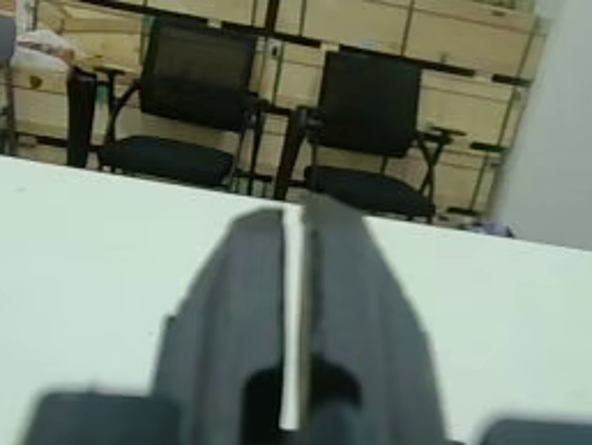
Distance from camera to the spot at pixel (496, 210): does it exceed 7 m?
no
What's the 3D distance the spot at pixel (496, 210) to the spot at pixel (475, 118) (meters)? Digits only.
0.40
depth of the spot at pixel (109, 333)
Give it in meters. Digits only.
0.34
